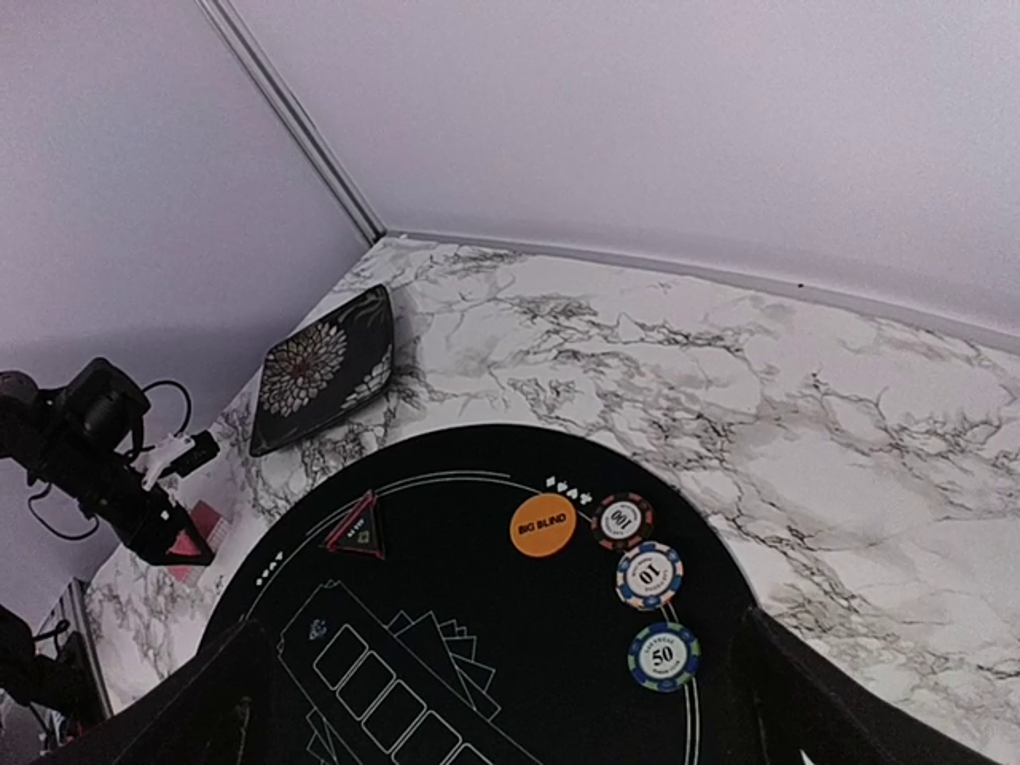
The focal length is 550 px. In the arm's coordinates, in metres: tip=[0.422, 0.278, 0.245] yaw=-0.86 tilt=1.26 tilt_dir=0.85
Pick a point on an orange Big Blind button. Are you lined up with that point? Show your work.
Orange Big Blind button: pixel (544, 525)
Where the gripper would land if lowered vertically: (672, 744)
Gap right in the image ~ -0.066 m
Gap up in the image ~ 0.161 m
Image right, in the arm's axes = (cos(yaw), sin(yaw)) = (cos(-0.86), sin(-0.86)) = (0.652, -0.758)
Image up, in the arm's axes = (-sin(yaw), cos(yaw)) = (0.758, 0.652)
Move = gap right * image right + gap up * image up = -0.066 * (0.652, -0.758) + 0.161 * (0.758, 0.652) = (0.079, 0.155) m
Target = tip + move = (0.422, 0.278) + (0.079, 0.155) = (0.501, 0.433) m
Length of the move = sqrt(0.079**2 + 0.155**2) = 0.174 m
Lined up (within 0.02 m)? 0.174 >= 0.02, so no
